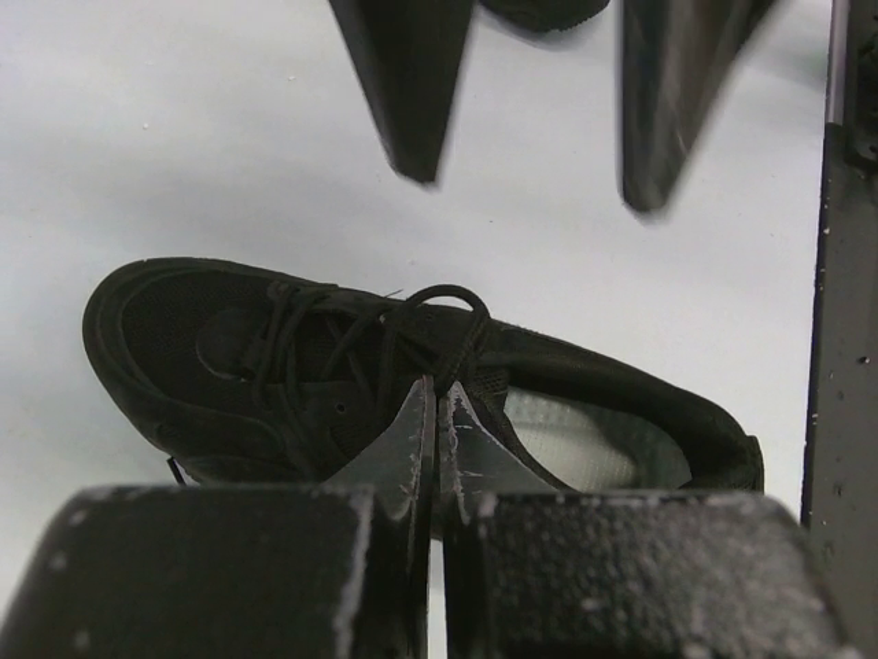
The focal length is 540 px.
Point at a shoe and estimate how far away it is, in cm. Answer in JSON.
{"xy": [261, 376], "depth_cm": 19.8}
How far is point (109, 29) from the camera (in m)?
0.34
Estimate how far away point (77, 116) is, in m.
0.31
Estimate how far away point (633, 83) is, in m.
0.08
